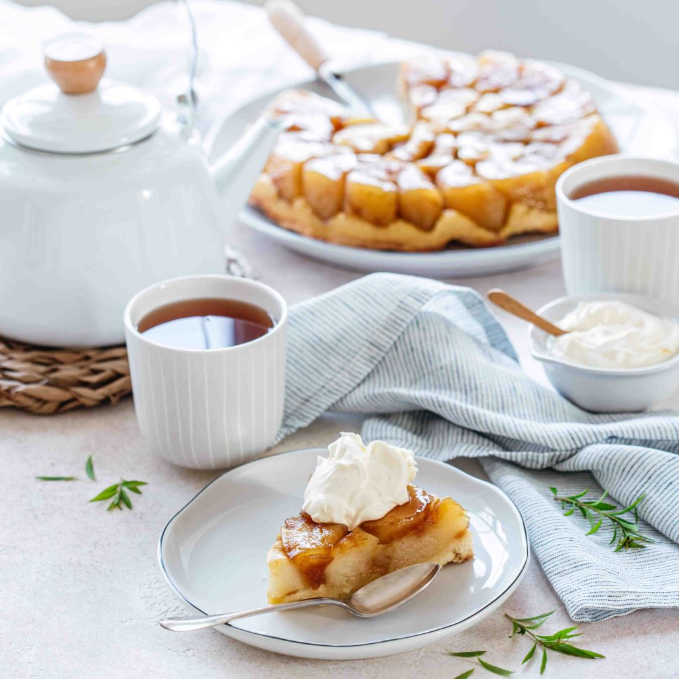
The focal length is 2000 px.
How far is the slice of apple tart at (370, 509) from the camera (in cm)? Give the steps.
Opposite edges: (267, 553), (473, 551)
True size ≈ 11.5 cm
Size in the image = √((473 − 267)² + (553 − 551)²) = 206 px
Distance = focal length × true size / size in the image = 2000 × 11.5 / 206 = 111.7 cm
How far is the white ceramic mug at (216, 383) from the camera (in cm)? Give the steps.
Opposite edges: (204, 275), (204, 470)
True size ≈ 11.8 cm
Size in the image = 470 − 275 = 195 px
Distance = focal length × true size / size in the image = 2000 × 11.8 / 195 = 121.0 cm
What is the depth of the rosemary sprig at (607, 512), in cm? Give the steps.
Opposite edges: (549, 488), (652, 542)
True size ≈ 6.8 cm
Size in the image = √((652 − 549)² + (542 − 488)²) = 116 px
Distance = focal length × true size / size in the image = 2000 × 6.8 / 116 = 117.2 cm
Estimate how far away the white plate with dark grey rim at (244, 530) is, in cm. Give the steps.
Opposite edges: (160, 537), (526, 570)
True size ≈ 20.8 cm
Size in the image = √((526 − 160)² + (570 − 537)²) = 367 px
Distance = focal length × true size / size in the image = 2000 × 20.8 / 367 = 113.4 cm
